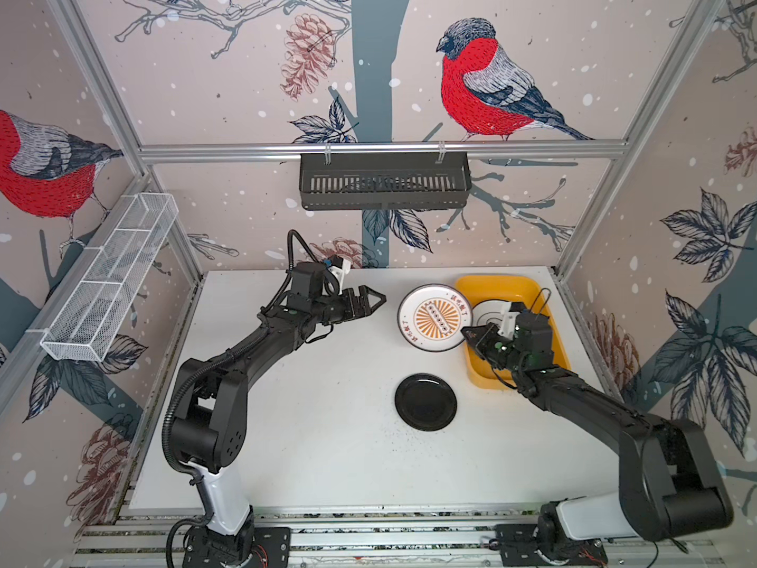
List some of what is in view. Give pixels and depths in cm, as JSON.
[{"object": "black hanging wire basket", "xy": [334, 182], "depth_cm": 107.8}]
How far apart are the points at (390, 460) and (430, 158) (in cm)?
71.6
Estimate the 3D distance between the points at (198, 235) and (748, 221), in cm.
125.3
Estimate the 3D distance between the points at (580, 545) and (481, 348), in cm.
38.2
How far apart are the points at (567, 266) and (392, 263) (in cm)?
55.3
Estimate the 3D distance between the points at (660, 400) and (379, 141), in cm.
89.0
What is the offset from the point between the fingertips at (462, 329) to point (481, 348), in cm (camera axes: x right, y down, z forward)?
1.5, 3.3, -9.9
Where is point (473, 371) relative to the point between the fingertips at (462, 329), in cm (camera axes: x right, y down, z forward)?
3.2, 10.1, 1.5
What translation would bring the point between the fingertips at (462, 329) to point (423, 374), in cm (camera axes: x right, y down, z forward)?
-7.6, 12.1, 9.1
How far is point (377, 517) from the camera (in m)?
0.80
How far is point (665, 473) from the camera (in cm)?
44.1
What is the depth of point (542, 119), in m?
0.92
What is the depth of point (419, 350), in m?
0.90
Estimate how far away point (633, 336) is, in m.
0.95
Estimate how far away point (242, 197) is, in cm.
106.6
